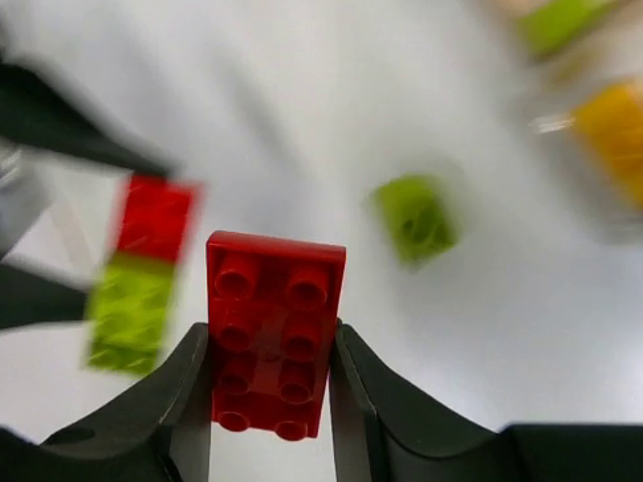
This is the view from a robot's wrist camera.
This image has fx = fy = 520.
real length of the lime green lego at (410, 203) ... 5 cm
